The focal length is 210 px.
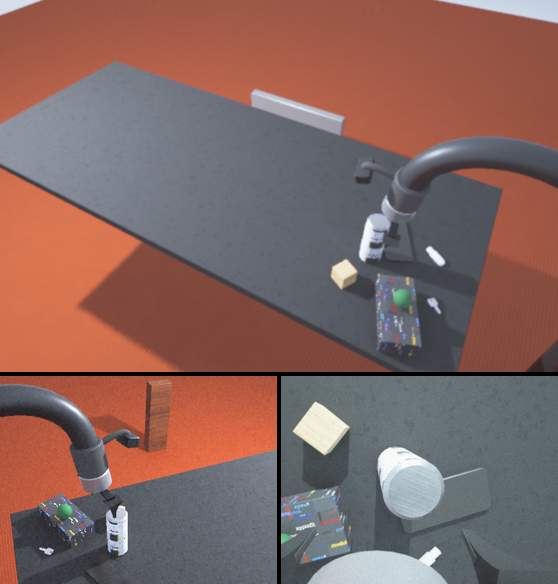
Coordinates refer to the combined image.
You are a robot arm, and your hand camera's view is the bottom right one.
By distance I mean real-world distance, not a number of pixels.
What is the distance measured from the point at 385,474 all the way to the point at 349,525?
0.16 meters

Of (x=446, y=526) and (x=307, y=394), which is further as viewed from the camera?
(x=446, y=526)

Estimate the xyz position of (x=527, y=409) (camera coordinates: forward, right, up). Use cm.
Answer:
(32.5, 16.2, 10.6)

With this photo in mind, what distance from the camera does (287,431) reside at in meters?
0.25

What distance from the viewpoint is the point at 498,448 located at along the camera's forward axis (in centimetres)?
32.9

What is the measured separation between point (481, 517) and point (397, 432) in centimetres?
19.5

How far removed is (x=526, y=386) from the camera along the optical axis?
31.6 cm

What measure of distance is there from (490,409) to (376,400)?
0.17 meters

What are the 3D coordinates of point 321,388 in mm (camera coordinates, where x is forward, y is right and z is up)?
(252, -123, 114)

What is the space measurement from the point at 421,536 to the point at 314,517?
6.52 inches

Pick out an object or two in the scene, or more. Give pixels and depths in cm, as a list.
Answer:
- plug (430,556): 33.4 cm
- can (409,484): 16.8 cm
- block (321,428): 22.6 cm
- phone (456,500): 32.4 cm
- box (289,521): 23.7 cm

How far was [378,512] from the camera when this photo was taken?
1.010 ft

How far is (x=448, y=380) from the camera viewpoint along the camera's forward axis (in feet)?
0.94

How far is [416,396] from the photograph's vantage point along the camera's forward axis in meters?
0.28

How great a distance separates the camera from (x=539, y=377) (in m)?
0.32

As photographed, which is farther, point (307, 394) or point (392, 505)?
point (307, 394)

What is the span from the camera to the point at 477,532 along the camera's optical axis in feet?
1.17

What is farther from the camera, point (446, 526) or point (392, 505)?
point (446, 526)
